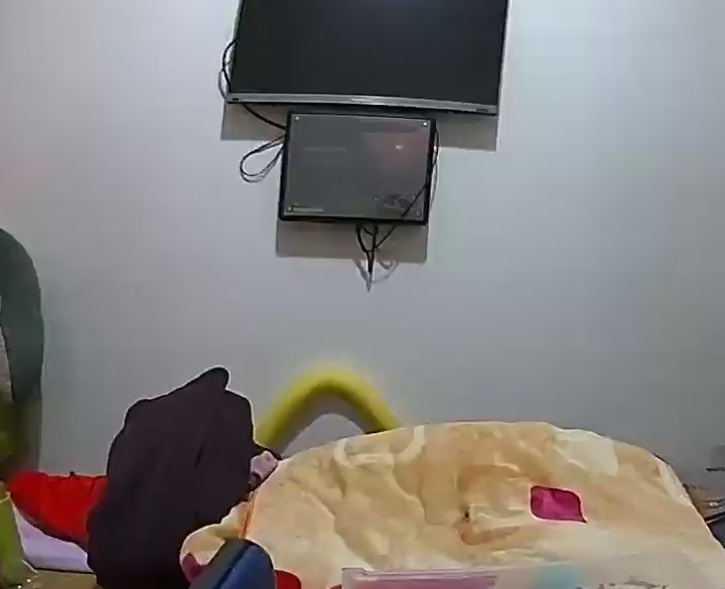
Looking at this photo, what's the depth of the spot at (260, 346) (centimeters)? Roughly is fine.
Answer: The camera is 173 cm from the spot at (260, 346).
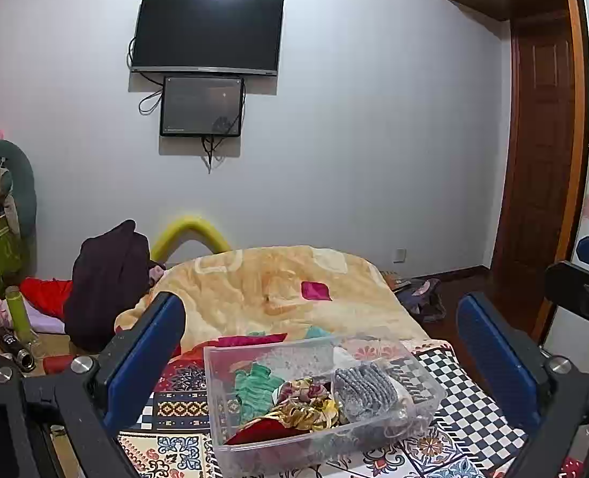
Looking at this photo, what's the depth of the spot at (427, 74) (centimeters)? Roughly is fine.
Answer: The camera is 174 cm from the spot at (427, 74).
